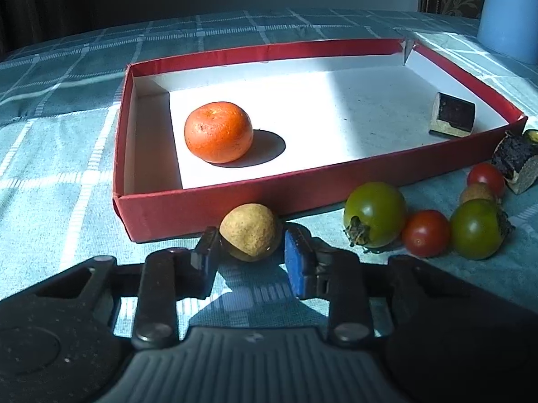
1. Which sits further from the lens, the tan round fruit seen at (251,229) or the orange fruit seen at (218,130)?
The orange fruit.
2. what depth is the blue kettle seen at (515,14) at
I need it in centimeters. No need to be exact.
44 centimeters.
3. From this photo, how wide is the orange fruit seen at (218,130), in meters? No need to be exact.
0.04 meters.
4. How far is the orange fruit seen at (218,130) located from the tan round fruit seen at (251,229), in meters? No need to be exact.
0.08 meters.
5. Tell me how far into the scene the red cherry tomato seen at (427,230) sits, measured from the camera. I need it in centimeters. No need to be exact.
15 centimeters.
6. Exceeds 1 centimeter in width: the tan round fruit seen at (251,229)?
Yes.
